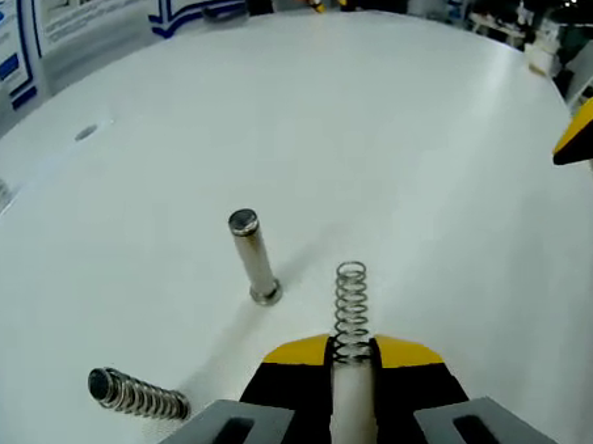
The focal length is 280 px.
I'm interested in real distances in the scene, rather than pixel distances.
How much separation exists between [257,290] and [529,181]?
0.25 meters

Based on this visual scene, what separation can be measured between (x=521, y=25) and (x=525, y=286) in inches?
244.49

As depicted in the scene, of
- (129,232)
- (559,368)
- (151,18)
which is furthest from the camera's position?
(151,18)

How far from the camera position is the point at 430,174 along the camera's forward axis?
0.20 metres

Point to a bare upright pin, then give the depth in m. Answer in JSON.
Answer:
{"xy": [255, 259], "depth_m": 0.113}

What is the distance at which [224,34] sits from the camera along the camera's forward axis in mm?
662

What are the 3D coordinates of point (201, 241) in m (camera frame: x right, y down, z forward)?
(-0.061, 0.013, 0.171)

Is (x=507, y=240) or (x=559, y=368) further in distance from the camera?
(x=507, y=240)

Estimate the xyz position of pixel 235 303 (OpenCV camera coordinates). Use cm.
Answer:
(-3.4, 4.3, 14.3)

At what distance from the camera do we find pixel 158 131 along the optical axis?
27.3 cm

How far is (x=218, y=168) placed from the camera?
0.719 feet

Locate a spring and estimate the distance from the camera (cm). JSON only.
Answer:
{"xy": [352, 300], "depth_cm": 13.9}

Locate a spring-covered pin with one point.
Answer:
[137,394]

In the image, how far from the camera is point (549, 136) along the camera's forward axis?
25.4cm

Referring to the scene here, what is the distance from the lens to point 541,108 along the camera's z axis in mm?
328

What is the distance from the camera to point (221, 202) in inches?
7.61

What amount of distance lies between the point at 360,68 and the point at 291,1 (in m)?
1.09

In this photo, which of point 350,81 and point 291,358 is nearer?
point 291,358

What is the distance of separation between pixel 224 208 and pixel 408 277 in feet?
0.41

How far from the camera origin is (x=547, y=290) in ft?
0.40
